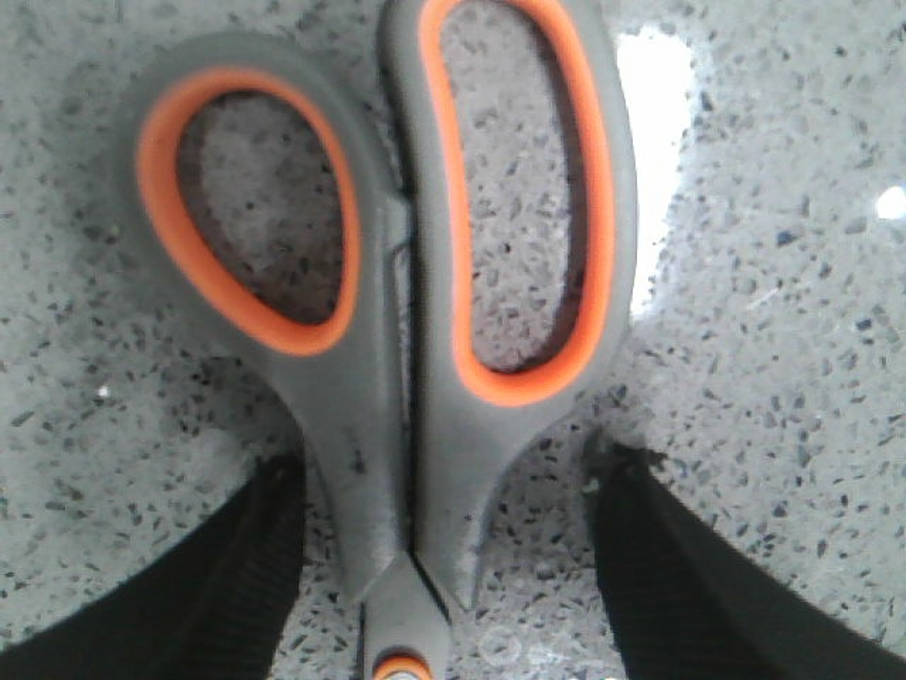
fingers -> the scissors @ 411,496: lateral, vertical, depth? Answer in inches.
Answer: Go 0.3 inches to the left, 0.1 inches up and 0.0 inches forward.
